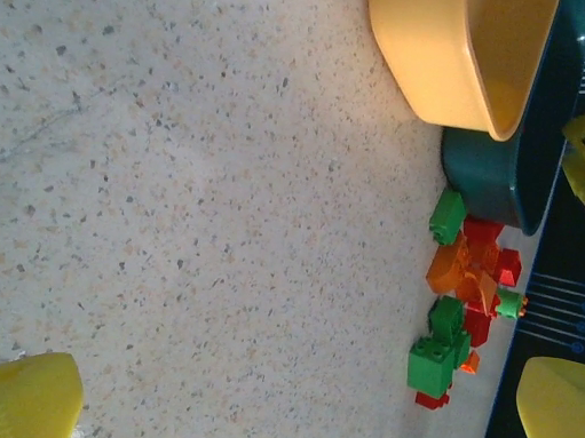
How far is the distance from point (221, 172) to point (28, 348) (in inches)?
4.05

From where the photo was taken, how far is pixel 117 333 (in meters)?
0.178

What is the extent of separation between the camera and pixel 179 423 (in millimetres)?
212

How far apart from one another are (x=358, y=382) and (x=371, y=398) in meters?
0.035

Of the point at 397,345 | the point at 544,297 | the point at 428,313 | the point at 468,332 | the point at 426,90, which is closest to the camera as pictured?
the point at 426,90

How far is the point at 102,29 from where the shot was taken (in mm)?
153

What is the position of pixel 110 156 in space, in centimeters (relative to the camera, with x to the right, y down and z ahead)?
(-6.7, -2.3, 16.4)

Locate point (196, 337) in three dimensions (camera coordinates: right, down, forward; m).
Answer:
(-0.045, 0.056, 0.211)

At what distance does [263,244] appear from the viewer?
0.236m

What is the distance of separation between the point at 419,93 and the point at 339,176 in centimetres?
8.3

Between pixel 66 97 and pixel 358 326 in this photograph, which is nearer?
pixel 66 97

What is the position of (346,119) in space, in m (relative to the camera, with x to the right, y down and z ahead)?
(0.033, -0.061, 0.274)

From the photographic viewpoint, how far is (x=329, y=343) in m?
0.304

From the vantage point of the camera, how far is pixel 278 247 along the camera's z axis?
0.808 feet

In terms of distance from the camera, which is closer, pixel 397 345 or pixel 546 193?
pixel 397 345

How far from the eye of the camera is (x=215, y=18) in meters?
0.188

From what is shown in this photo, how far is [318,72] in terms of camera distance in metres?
0.246

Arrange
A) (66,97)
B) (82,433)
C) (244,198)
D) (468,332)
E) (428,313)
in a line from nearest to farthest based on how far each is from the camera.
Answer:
(66,97) < (82,433) < (244,198) < (428,313) < (468,332)

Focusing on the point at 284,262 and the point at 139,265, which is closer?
the point at 139,265

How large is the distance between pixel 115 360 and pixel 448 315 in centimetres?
33.2

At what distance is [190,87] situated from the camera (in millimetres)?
185

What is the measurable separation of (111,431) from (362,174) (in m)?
0.205

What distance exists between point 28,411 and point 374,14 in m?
0.258
